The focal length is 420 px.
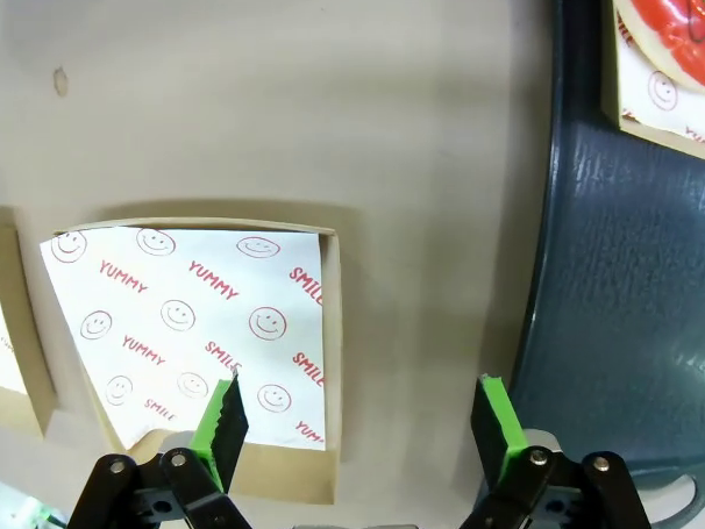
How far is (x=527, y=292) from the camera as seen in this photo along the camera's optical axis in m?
0.18

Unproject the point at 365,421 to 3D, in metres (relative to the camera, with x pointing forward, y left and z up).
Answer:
(0.206, -0.007, -0.080)

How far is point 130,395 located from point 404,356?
0.15 m

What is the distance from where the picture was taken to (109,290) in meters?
0.17

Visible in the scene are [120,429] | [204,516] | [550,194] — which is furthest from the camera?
[120,429]

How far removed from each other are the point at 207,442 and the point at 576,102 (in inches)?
7.02

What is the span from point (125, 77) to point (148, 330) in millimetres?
124

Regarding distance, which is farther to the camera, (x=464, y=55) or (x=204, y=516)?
(x=464, y=55)

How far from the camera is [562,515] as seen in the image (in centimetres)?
8.7

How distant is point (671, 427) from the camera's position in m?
0.19

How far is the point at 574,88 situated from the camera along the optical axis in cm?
14.4

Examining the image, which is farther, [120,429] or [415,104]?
[120,429]

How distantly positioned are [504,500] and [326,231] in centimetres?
11.3

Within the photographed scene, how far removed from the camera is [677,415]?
0.19m

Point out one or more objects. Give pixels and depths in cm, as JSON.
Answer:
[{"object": "red donut", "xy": [675, 19], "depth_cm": 10.0}]

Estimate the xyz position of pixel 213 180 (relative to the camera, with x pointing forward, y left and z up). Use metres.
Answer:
(0.172, 0.060, 0.036)

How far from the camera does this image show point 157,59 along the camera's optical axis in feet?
0.51

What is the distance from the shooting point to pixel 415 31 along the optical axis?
0.476 feet
